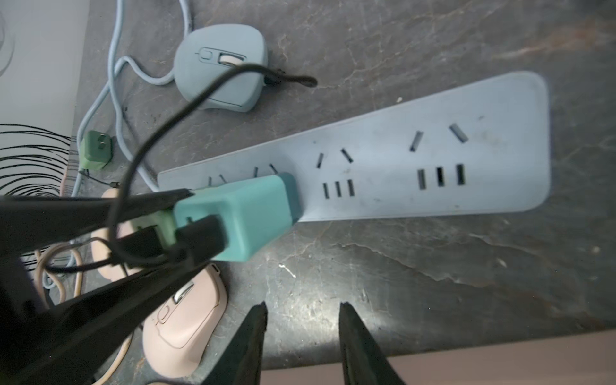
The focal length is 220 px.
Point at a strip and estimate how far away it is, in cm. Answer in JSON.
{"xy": [433, 149], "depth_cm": 8.2}
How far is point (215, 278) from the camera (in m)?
0.172
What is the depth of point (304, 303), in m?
0.143
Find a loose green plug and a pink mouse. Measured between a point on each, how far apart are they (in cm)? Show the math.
Loose green plug: at (96, 149), depth: about 31.3 cm
Pink mouse: at (186, 320), depth: about 16.2 cm
Offset in the image plane: about 25.7 cm
Depth offset = 31.3 - 16.2 = 15.1 cm
Distance = sqrt(offset in the image plane^2 + depth offset^2) = sqrt(25.7^2 + 15.1^2) = 29.8 cm
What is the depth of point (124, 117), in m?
0.315
